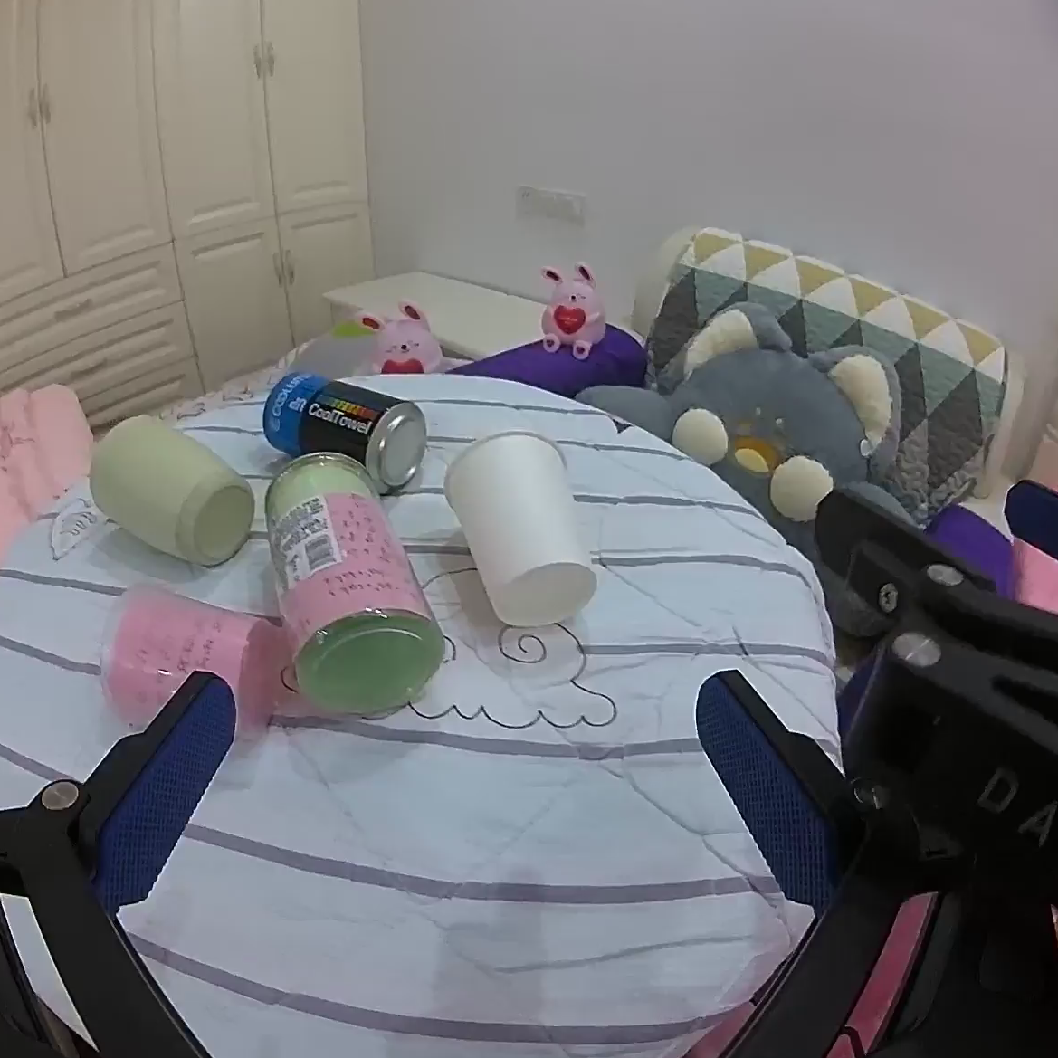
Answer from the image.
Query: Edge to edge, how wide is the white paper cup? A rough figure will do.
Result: About 2 in, judging by the image.
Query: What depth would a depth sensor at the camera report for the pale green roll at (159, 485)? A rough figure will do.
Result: 12 in.
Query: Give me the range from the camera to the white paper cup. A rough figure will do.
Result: About 11 in.
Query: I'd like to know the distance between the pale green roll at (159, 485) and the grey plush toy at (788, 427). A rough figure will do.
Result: About 30 in apart.
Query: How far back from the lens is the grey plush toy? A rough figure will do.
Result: 27 in, roughly.
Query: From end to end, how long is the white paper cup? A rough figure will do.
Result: Probably 4 in.
